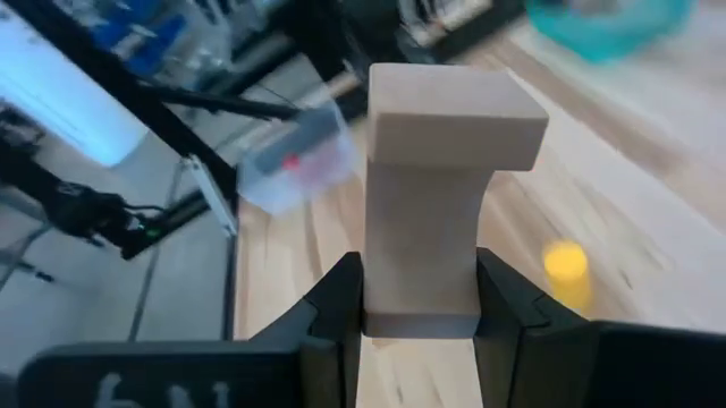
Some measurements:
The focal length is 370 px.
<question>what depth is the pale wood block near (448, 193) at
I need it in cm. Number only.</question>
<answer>8.7</answer>
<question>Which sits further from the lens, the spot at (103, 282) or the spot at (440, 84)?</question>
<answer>spot at (103, 282)</answer>
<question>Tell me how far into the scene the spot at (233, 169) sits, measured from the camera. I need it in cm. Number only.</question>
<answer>66.4</answer>
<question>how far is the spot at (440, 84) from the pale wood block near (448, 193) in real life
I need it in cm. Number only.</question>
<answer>2.5</answer>
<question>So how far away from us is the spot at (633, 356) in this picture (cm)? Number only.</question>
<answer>3.8</answer>
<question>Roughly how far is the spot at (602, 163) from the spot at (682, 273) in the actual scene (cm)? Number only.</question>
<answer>13.1</answer>
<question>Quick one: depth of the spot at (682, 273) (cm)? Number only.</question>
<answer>28.5</answer>
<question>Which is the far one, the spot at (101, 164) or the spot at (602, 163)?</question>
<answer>spot at (101, 164)</answer>
